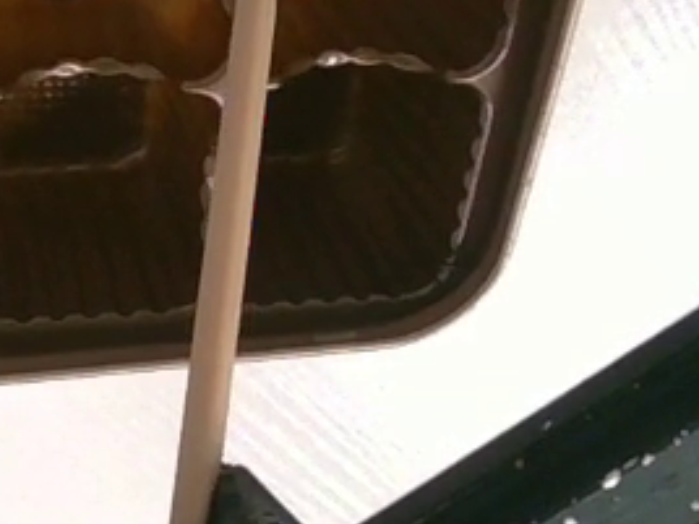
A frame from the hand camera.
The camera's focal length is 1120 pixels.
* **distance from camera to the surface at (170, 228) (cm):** 20.5
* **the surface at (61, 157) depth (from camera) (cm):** 22.0
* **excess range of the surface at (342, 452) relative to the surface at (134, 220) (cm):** 9.2
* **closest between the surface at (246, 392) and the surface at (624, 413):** surface at (246, 392)
